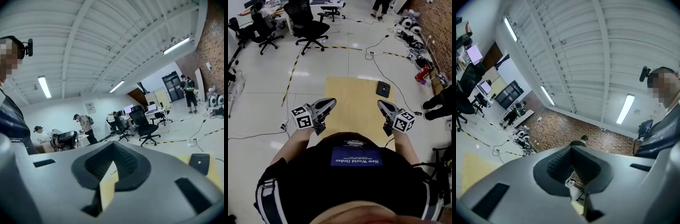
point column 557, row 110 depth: 4.1 m
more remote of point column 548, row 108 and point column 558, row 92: point column 548, row 108
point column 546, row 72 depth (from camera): 2.5 m
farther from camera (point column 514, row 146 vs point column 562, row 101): point column 562, row 101
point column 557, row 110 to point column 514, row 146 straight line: 2.9 m
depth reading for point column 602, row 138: 2.3 m
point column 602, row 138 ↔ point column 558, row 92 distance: 2.8 m
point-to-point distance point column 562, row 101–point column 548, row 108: 1.4 m
